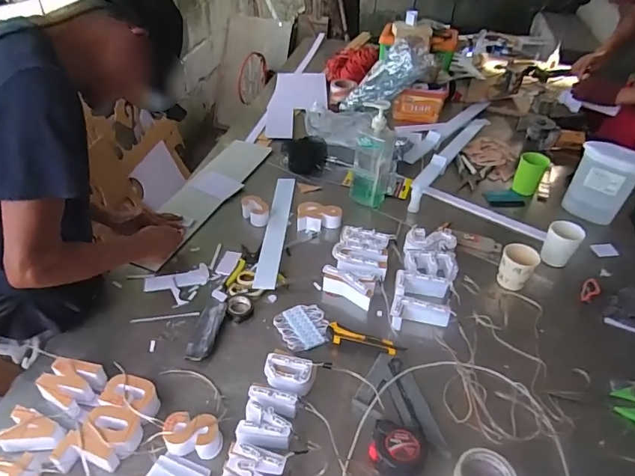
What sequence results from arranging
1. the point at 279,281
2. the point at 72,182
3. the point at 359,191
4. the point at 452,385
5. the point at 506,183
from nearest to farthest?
the point at 72,182 → the point at 452,385 → the point at 279,281 → the point at 359,191 → the point at 506,183

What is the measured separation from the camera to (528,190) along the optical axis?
4.532 ft

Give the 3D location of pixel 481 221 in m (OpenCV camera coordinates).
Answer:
(0.434, -0.045, 1.241)

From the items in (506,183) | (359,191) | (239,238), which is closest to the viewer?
(239,238)

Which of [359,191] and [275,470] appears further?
[359,191]

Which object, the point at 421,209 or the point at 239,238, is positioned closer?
the point at 239,238

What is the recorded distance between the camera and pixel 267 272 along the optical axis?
1.053 meters

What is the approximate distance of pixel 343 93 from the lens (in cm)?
188.7

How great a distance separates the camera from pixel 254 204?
1234 mm

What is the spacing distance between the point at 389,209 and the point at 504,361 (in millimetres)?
524

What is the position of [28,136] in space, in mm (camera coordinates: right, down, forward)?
(-420, -147, 642)

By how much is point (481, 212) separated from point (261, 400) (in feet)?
2.714

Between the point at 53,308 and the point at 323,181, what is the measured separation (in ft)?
2.672

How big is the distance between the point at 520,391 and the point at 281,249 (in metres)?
0.586

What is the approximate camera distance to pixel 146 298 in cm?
98.0

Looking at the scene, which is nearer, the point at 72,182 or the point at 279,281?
the point at 72,182

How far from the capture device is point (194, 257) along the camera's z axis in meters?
1.081

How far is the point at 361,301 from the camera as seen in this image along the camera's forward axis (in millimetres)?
998

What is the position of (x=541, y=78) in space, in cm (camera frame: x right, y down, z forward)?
(103.1, -73.9, 217.0)

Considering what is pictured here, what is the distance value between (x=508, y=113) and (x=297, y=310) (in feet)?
4.153

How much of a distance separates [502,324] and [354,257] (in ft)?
1.128

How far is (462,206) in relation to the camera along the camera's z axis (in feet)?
4.218

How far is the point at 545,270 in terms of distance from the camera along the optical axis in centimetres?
116.7
